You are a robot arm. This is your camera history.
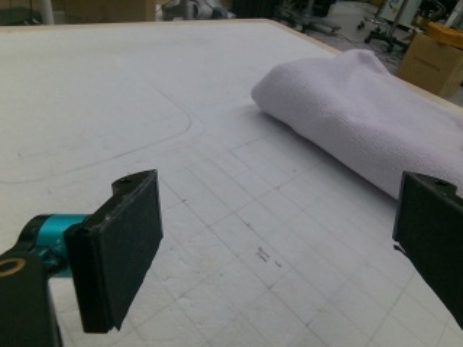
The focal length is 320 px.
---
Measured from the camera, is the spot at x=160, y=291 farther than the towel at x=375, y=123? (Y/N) N
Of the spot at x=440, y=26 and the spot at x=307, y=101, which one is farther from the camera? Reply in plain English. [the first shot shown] Looks like the spot at x=440, y=26.
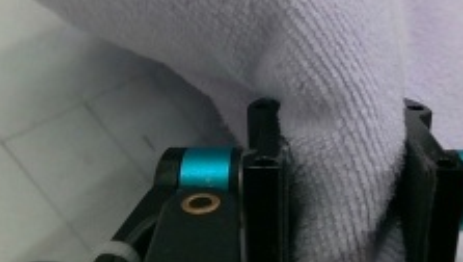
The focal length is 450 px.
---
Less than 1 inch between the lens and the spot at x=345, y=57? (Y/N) N
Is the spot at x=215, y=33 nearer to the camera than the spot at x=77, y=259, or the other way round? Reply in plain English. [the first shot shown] Looks like the spot at x=77, y=259.
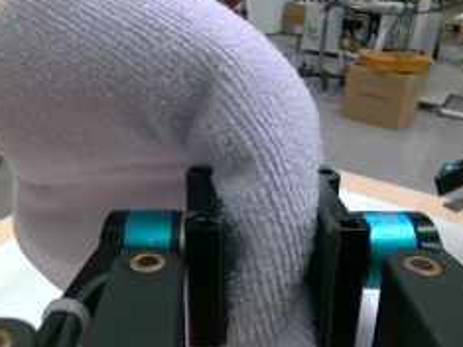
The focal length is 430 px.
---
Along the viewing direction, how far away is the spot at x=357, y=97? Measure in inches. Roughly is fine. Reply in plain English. The depth is 115 inches.
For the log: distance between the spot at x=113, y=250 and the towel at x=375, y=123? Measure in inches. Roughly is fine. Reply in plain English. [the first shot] I get 8 inches.
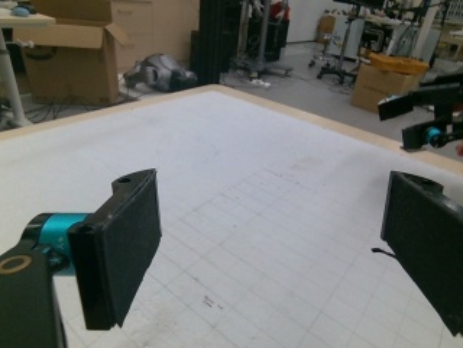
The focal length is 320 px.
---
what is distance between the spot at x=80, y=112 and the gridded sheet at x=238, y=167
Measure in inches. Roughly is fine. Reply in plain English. 81 inches
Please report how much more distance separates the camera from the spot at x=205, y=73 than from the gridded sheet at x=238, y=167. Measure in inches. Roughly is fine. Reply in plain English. The spot at x=205, y=73 is 43 inches farther back.
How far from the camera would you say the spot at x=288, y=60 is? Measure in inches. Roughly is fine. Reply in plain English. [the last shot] Looks like 170 inches.
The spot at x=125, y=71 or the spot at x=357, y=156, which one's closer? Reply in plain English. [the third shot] The spot at x=125, y=71 is nearer the lens.
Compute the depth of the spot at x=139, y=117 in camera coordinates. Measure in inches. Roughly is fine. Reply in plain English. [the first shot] Approximately 10 inches.
